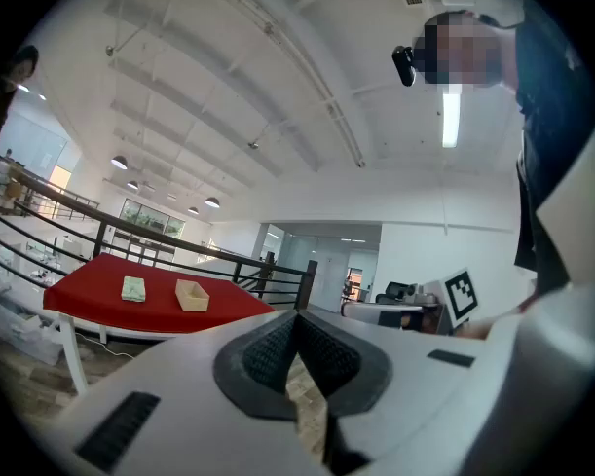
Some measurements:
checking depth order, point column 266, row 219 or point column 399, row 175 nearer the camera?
point column 399, row 175
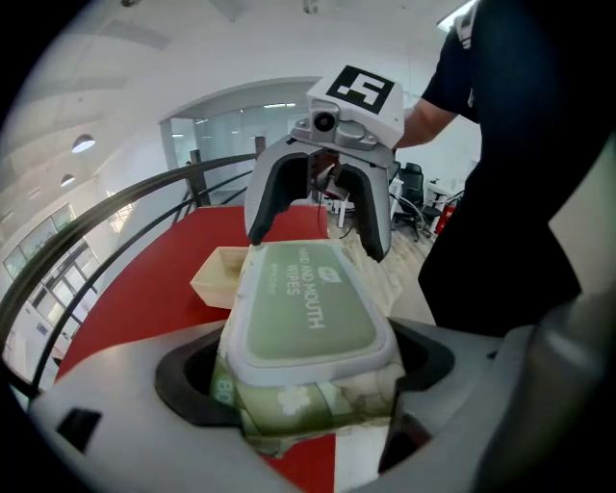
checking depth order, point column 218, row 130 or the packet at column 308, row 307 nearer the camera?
packet at column 308, row 307
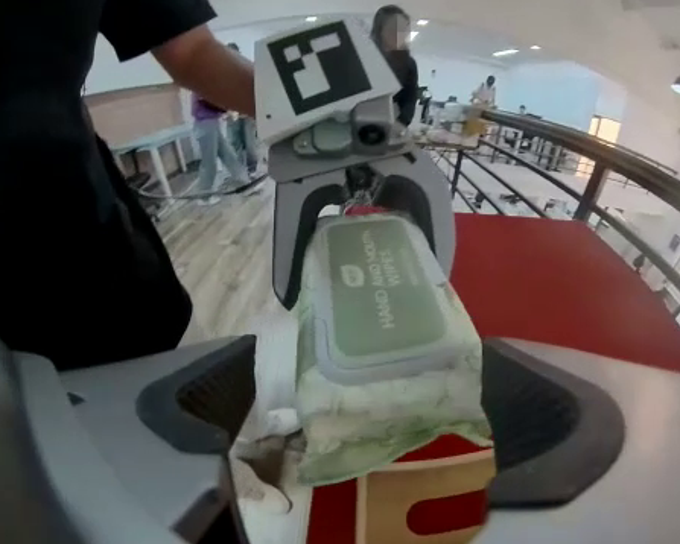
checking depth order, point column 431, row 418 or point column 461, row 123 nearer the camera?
point column 431, row 418
